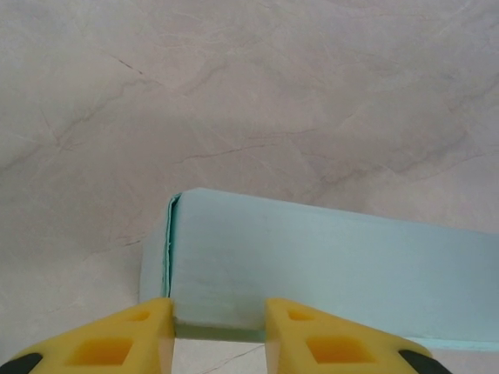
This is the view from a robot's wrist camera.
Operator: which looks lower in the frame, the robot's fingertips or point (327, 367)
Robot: In the frame, point (327, 367) appears lower than the robot's fingertips.
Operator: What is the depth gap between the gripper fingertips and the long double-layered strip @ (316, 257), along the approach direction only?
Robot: Projected onto the approach axis, the distance from the fingertips to the long double-layered strip @ (316, 257) comes to 18 millimetres.
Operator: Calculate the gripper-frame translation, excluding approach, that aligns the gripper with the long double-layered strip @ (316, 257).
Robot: Centering the claw on the long double-layered strip @ (316, 257) means moving it 31 millimetres right and 7 millimetres up.
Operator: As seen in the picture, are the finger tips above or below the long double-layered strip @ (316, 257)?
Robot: The finger tips appear below the long double-layered strip @ (316, 257) in the picture.
